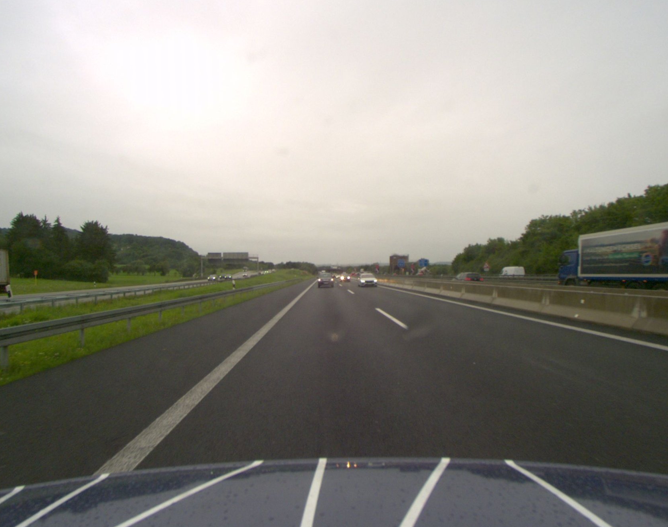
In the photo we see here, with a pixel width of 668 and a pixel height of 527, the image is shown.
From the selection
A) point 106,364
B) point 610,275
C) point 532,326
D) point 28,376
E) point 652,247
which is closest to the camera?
point 28,376

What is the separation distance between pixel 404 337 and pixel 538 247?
83176 mm

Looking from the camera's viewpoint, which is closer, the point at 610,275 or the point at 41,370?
the point at 41,370

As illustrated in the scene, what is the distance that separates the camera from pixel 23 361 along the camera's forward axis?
6.38m

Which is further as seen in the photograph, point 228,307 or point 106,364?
point 228,307

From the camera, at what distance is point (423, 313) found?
559 inches

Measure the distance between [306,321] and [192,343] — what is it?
4.23m

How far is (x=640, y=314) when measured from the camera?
841 centimetres

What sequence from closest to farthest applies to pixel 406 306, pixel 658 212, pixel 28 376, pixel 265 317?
1. pixel 28 376
2. pixel 265 317
3. pixel 406 306
4. pixel 658 212

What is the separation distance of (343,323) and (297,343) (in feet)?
10.6

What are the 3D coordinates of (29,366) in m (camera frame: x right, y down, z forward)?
(-5.43, 1.85, 6.24)

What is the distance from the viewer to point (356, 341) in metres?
8.77

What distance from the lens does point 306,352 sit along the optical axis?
24.8 ft

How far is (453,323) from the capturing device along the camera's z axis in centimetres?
1122

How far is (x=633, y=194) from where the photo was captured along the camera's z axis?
67598mm

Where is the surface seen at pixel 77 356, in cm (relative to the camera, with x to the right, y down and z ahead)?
(-537, 195, 735)

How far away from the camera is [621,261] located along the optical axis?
65.0ft

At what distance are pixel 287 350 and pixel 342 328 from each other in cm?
313

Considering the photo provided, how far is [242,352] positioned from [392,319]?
623 cm

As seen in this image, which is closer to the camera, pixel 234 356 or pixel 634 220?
pixel 234 356

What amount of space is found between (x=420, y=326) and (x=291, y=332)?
154 inches

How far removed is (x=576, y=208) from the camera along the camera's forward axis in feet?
241

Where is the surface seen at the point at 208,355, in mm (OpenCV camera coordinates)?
(-2678, 1972, 7590)
